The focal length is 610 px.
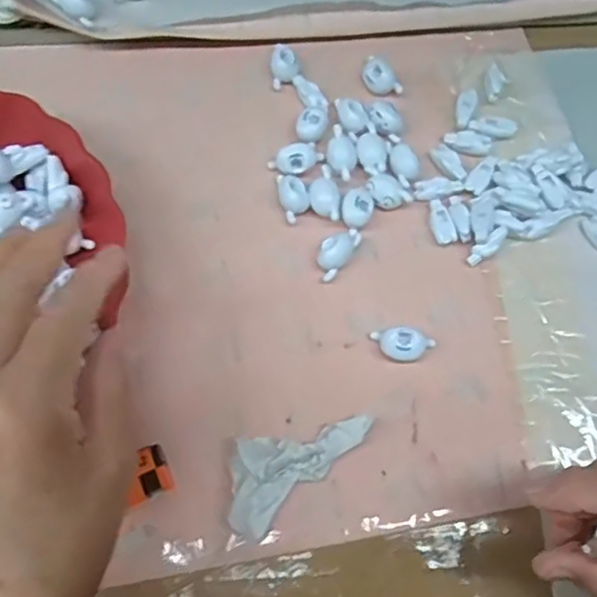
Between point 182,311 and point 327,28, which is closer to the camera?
point 182,311

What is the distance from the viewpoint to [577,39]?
0.41 meters

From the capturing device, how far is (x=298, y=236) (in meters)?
0.36

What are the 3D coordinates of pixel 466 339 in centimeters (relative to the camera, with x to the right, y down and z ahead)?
(9.4, 2.3, 33.7)

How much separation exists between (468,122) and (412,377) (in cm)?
16.7

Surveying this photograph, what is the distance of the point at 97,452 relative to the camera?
8.79 inches

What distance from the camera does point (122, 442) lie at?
23.1 cm

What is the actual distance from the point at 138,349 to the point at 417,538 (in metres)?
0.18

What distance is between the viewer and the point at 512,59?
40.2 centimetres

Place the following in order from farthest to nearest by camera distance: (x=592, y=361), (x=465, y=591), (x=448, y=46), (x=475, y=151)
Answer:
(x=448, y=46) > (x=475, y=151) > (x=592, y=361) > (x=465, y=591)

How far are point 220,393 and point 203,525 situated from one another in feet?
0.22

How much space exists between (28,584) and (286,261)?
20.5 cm

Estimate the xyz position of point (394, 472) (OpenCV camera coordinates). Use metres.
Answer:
(0.049, 0.089, 0.312)

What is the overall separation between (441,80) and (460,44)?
3.5cm

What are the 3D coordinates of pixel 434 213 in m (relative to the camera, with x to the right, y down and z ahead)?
(0.080, -0.051, 0.357)

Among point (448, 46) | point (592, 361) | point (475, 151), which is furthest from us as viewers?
point (448, 46)

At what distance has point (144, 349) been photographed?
0.34m

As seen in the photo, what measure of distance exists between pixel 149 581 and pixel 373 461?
121mm

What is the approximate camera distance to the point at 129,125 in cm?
38.7

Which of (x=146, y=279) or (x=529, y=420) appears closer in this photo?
(x=529, y=420)

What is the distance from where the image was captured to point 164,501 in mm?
309

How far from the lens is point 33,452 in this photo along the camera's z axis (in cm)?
19.8

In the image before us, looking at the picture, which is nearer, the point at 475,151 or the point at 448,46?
the point at 475,151
